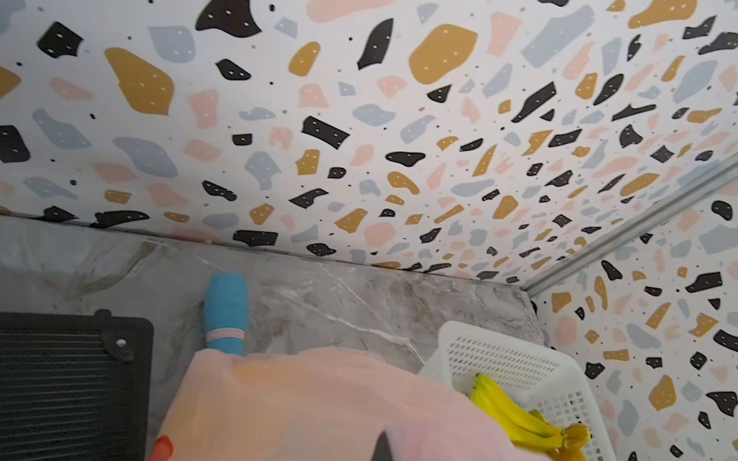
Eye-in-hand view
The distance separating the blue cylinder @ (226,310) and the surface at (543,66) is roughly 406 millimetres.
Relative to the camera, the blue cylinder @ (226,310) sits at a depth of 428 millimetres.
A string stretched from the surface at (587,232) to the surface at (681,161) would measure 200 millimetres.
